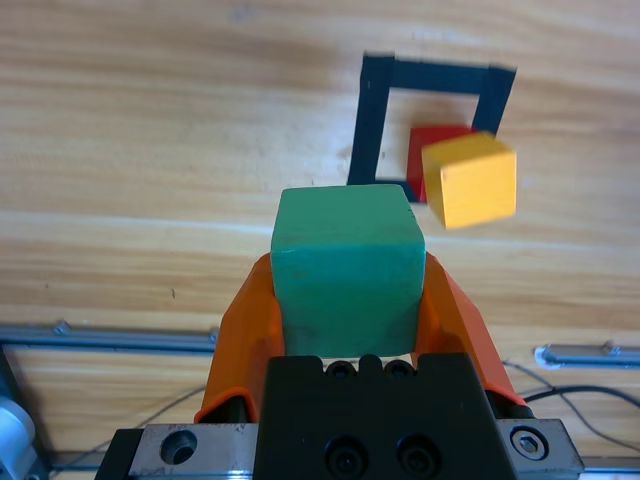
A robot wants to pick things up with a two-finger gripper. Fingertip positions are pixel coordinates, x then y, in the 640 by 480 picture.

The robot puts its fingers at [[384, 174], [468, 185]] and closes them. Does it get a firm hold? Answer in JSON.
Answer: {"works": false, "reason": "finger_hits_object"}

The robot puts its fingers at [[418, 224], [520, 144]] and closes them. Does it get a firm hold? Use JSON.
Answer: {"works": true}

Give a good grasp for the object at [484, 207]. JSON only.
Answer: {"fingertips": [[408, 225], [496, 99]]}

